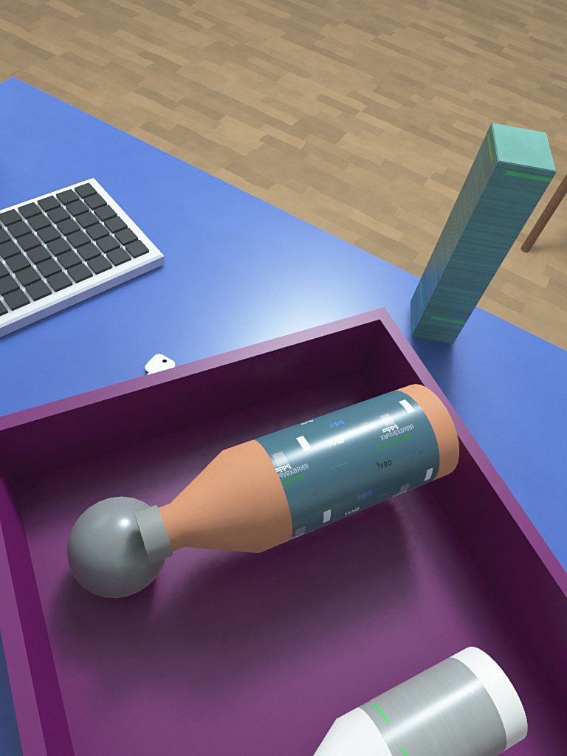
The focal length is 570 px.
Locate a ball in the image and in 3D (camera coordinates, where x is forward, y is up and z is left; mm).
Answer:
(111, 549), at (329, -99, 99)

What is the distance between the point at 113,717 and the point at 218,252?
15.49 inches

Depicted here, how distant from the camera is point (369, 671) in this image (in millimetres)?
363

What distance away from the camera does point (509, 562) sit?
1.223 feet

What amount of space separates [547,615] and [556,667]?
0.037 m

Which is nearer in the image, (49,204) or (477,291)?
(477,291)

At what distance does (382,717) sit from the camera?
309 mm

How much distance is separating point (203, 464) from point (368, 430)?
0.144 m

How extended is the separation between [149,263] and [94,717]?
359 millimetres

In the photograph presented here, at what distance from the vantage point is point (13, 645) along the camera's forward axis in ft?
0.932

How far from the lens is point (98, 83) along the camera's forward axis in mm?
2042

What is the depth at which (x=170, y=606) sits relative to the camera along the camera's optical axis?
0.371 m

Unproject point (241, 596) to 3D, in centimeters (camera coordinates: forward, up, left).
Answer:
(37.9, -14.4, 2.8)

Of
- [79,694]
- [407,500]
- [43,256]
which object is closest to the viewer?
[79,694]

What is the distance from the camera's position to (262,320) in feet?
1.699

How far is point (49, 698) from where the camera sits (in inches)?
11.88

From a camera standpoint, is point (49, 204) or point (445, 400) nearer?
point (445, 400)

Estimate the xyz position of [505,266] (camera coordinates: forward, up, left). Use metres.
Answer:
(1.757, 0.341, -0.680)
